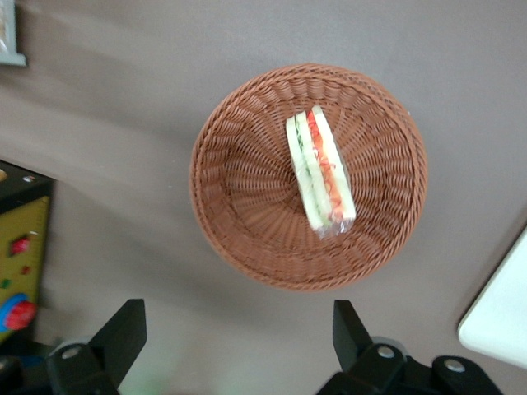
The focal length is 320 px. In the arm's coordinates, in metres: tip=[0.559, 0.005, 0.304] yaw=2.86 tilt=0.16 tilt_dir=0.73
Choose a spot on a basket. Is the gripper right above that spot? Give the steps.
Basket: at (239, 213)
Spot straight below the gripper: (273, 178)
Offset right in the image ≈ -0.049 m
Offset up in the image ≈ -0.054 m
Image right, in the arm's axes = (cos(yaw), sin(yaw)) = (cos(2.86), sin(2.86)) = (-0.961, 0.278)
Image up, in the arm's axes = (-sin(yaw), cos(yaw)) = (-0.278, -0.961)
Move = offset right * image right + offset up * image up = -0.049 * (-0.961, 0.278) + (-0.054) * (-0.278, -0.961) = (0.062, 0.038) m
Goal = tip + move = (0.559, 0.005) + (0.062, 0.038) = (0.621, 0.043) m
Length of the move = sqrt(0.062^2 + 0.038^2) = 0.073 m
Lined up (within 0.02 m)? 0.073 >= 0.02, so no
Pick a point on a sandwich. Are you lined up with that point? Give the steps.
Sandwich: at (319, 177)
Spot straight below the gripper: (273, 178)
Offset right in the image ≈ 0.054 m
Offset up in the image ≈ 0.021 m
Image right, in the arm's axes = (cos(yaw), sin(yaw)) = (cos(2.86), sin(2.86)) = (-0.961, 0.278)
Image up, in the arm's axes = (-sin(yaw), cos(yaw)) = (-0.278, -0.961)
Move = offset right * image right + offset up * image up = 0.054 * (-0.961, 0.278) + 0.021 * (-0.278, -0.961) = (-0.058, -0.005) m
Goal = tip + move = (0.559, 0.005) + (-0.058, -0.005) = (0.501, 0.000) m
Length of the move = sqrt((-0.058)^2 + (-0.005)^2) = 0.058 m
Lined up (within 0.02 m)? 0.058 >= 0.02, so no
